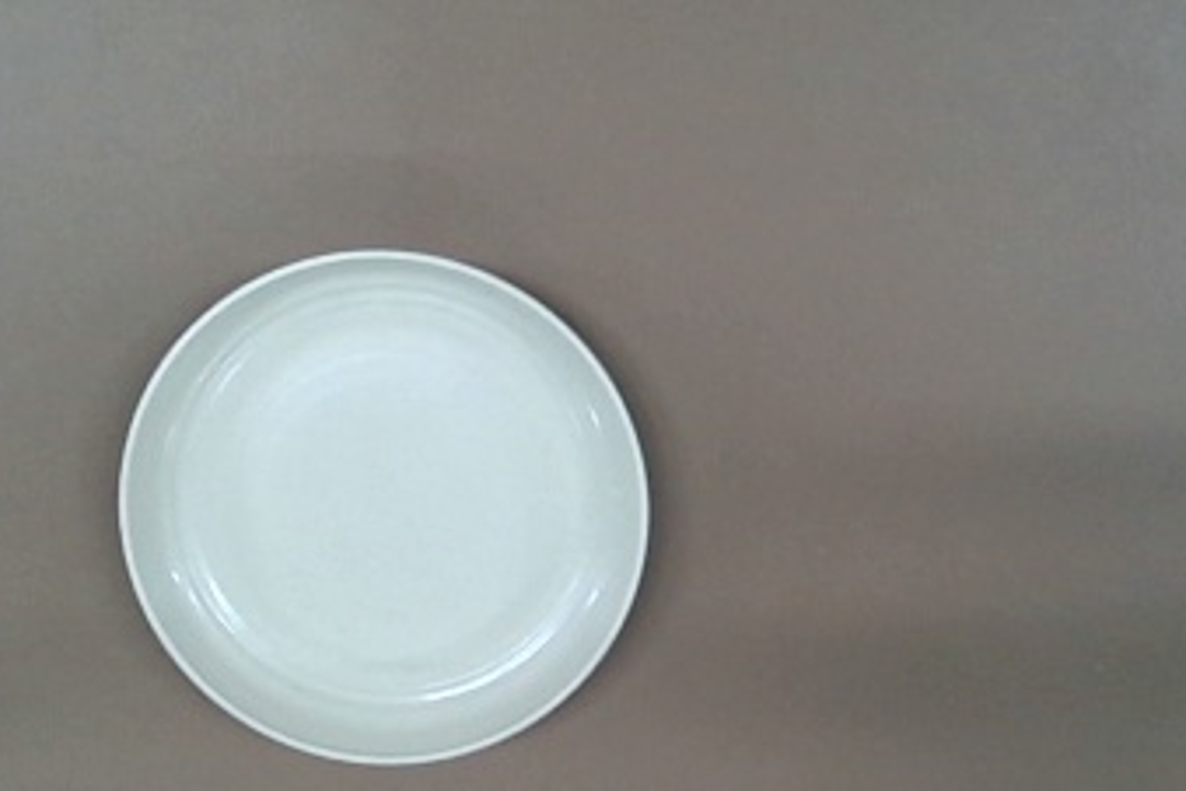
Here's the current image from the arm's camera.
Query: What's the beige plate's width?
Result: 198 millimeters
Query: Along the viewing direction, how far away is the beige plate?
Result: 526 millimeters
